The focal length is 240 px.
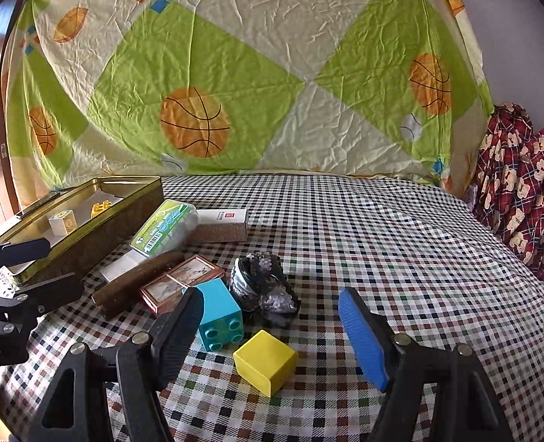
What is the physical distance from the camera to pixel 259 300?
0.520 ft

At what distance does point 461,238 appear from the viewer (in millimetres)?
273

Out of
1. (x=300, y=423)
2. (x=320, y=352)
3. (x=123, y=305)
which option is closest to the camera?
(x=300, y=423)

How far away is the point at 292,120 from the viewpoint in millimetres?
447

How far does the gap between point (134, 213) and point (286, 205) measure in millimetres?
231

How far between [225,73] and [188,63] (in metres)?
0.086

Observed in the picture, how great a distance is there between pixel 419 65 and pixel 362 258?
19.17 inches

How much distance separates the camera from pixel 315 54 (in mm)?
383

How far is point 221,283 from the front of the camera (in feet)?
0.539

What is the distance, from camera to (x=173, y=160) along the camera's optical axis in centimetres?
49.2

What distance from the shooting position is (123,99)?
1.318ft

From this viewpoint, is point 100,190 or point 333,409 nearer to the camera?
point 333,409

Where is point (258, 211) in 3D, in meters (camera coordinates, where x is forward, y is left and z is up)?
(0.351, 0.021, 0.014)

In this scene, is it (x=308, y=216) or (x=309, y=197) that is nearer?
(x=308, y=216)

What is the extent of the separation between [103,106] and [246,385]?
0.609 m

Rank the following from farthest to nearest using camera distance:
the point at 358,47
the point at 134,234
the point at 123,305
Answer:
the point at 358,47
the point at 134,234
the point at 123,305

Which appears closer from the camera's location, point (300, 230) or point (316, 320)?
point (316, 320)

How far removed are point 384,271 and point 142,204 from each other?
1.069ft

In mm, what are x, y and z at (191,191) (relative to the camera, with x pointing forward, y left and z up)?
(435, 156, 58)

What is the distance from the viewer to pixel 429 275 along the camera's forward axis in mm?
211

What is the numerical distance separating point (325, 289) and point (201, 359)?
123 mm

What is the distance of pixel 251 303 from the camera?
0.520 feet

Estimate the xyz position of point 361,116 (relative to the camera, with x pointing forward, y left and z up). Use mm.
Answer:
(440, -190, 222)
